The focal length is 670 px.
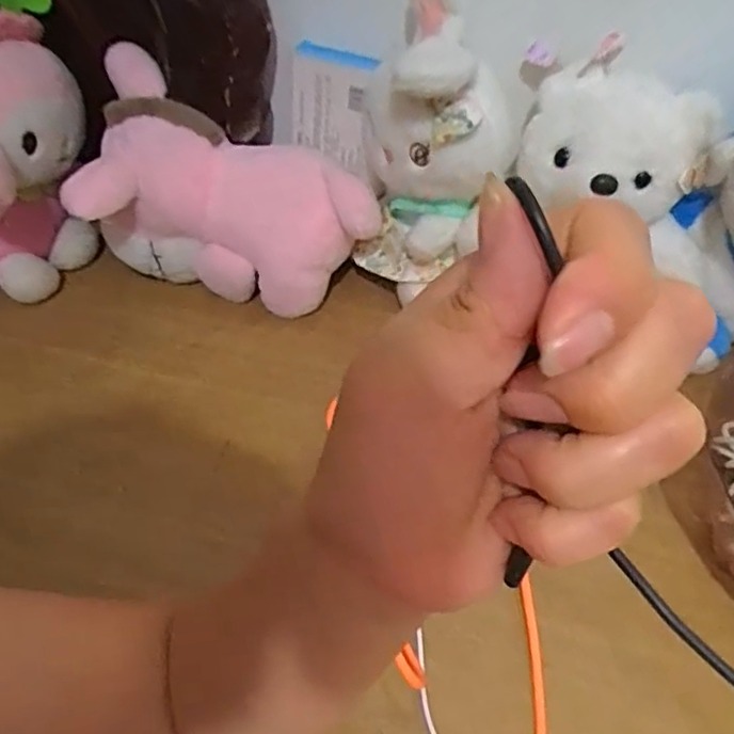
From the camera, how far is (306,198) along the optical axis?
530 millimetres

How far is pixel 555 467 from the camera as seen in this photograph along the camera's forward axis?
0.506ft

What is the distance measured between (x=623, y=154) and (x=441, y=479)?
381mm

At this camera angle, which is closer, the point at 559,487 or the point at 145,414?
the point at 559,487

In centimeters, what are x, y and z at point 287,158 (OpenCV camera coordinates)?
(-6.5, -16.9, 54.2)

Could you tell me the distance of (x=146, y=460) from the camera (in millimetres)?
493

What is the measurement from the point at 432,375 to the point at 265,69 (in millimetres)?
445

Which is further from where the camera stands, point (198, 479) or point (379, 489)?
point (198, 479)

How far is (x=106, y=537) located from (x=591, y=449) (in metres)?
0.397

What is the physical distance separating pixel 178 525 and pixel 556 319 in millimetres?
384

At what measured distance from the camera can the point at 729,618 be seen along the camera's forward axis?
1.370ft

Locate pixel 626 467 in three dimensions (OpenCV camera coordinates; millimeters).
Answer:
(59, 23, 150)

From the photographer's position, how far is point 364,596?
19.1 centimetres

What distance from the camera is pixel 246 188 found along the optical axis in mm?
536

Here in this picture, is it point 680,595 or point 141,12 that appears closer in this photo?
point 680,595

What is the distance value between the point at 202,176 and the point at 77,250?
17.2 centimetres

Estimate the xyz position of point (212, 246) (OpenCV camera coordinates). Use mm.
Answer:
(-130, -101, 561)

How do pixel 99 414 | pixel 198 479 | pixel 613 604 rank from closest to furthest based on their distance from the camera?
1. pixel 613 604
2. pixel 198 479
3. pixel 99 414

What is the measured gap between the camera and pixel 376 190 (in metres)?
0.589

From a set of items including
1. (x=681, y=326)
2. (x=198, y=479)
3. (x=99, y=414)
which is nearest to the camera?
(x=681, y=326)

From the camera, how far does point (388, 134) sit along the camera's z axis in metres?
0.503

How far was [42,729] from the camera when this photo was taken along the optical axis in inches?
10.35

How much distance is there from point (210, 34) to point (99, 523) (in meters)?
0.364
